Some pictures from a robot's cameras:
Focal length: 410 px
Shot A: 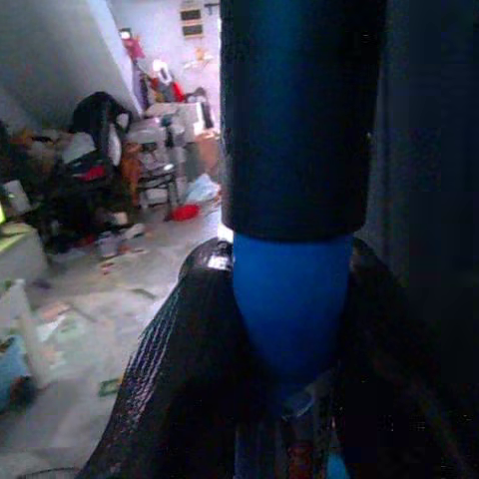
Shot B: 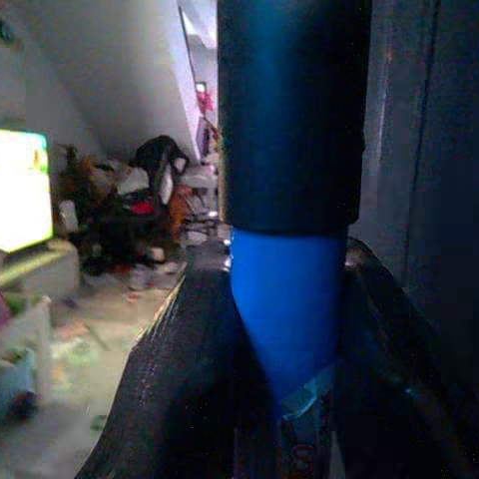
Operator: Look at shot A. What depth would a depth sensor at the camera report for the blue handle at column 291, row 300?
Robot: It's about 0.06 m away.
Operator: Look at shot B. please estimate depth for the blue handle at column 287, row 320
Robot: Roughly 0.07 m from the viewpoint.
